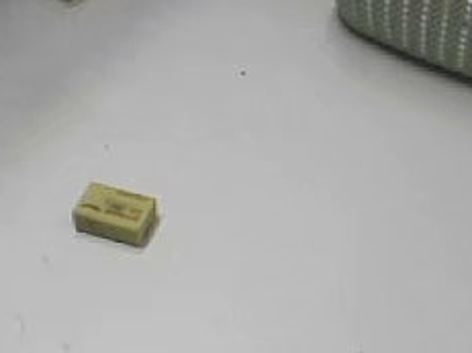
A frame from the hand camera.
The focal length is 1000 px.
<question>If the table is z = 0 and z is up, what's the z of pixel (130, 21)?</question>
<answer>Its height is 0.0 centimetres.</answer>
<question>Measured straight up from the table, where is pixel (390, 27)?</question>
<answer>It's 1.8 centimetres up.</answer>
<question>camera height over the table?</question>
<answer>The camera is at 33.4 centimetres.</answer>
